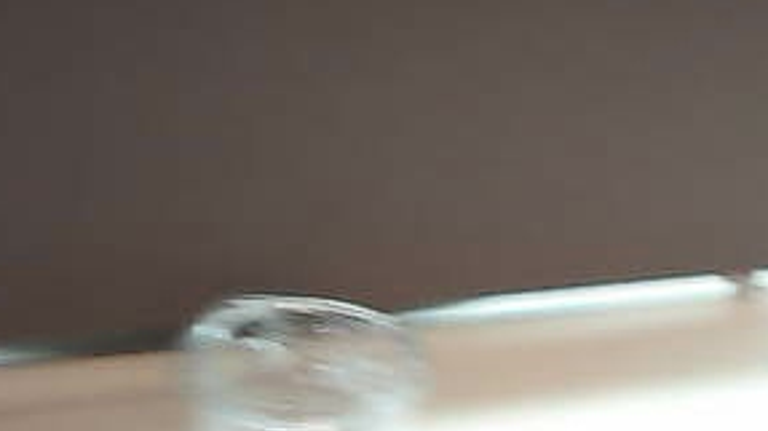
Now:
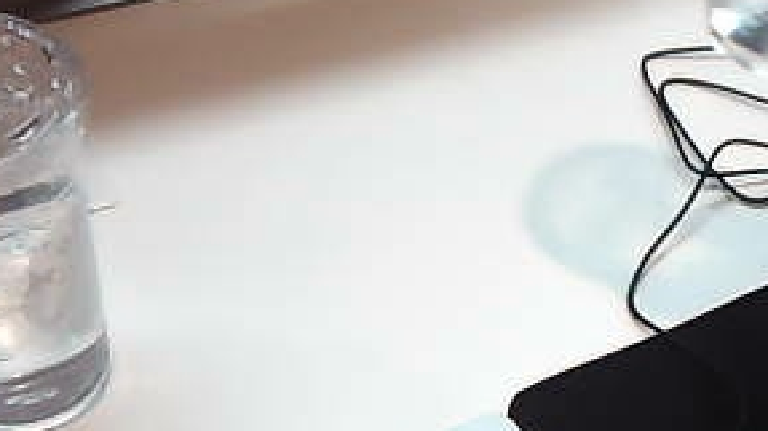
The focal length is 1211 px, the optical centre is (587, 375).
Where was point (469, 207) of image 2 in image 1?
out of view
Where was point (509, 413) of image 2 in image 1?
out of view
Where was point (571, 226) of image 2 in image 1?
out of view
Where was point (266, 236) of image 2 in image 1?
out of view
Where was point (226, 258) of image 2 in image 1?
out of view
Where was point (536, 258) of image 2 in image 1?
out of view
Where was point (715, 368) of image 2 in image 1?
out of view
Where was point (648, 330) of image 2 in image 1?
out of view
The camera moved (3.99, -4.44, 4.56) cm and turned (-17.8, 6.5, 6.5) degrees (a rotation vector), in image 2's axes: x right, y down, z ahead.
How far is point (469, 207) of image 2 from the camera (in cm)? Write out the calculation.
In image 1: out of view, so can't triangulate
Estimated depth ~ 61.3 cm
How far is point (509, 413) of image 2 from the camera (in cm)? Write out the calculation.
In image 1: out of view, so can't triangulate
Estimated depth ~ 52.5 cm
